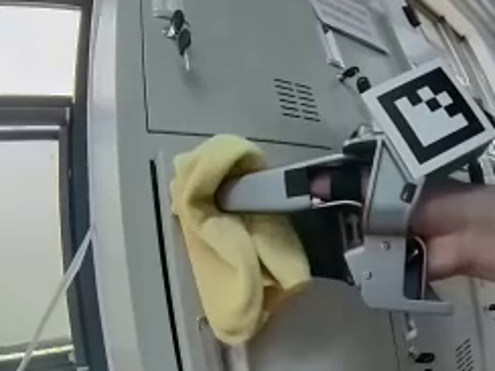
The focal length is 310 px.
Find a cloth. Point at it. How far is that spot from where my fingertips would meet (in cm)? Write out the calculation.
Where the fingertips would meet: pixel (267, 368), depth ≈ 11.0 cm
Cloth: pixel (236, 238), depth ≈ 23.0 cm
Ahead = object depth - fingertip depth = 23.0 - 11.0 = 12.0 cm
Right of the fingertips ≈ -1.6 cm
Down from the fingertips ≈ -4.6 cm
Total distance = sqrt(ahead^2 + right^2 + down^2) = sqrt(12.0^2 + (-1.6)^2 + (-4.6)^2) = 13.0 cm
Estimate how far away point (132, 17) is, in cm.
31.1
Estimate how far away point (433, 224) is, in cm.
18.3
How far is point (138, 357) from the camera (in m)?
0.236
